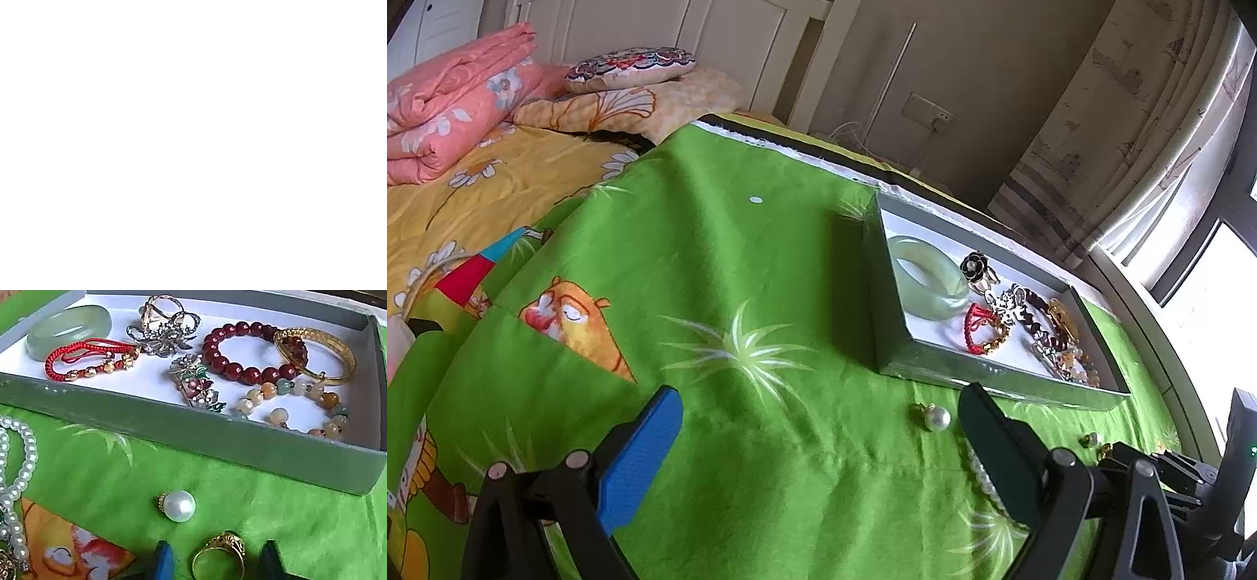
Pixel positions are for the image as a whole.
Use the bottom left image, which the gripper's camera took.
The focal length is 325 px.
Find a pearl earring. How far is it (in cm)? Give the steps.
Pixel: (178, 505)
Endpoints: (157, 510), (196, 503)
Size in pixels = sqrt((196 - 157)^2 + (510 - 503)^2) = 40 px
True size ≈ 1.7 cm
Depth = focal length * true size / size in pixels = 325 * 1.7 / 40 = 13.8 cm
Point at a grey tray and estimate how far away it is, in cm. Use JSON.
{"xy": [120, 413], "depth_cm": 16.0}
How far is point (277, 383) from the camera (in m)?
0.194
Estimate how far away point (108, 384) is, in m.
0.205
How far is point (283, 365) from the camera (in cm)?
19.9
